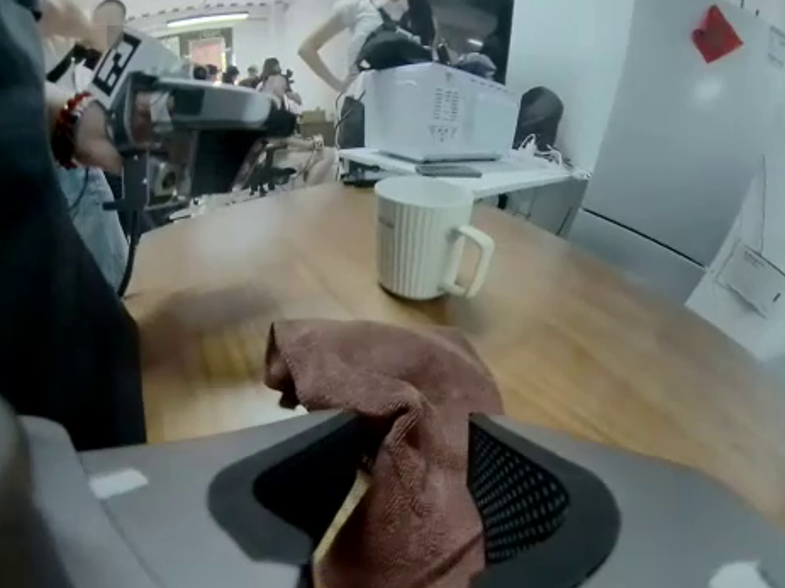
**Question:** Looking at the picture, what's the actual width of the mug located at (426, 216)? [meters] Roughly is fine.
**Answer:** 0.09 m

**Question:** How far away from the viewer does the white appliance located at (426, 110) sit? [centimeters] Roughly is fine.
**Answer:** 58 cm

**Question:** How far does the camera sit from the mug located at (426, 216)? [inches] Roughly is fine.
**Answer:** 8 in

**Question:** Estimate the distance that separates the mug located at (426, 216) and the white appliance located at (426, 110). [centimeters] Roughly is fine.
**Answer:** 55 cm

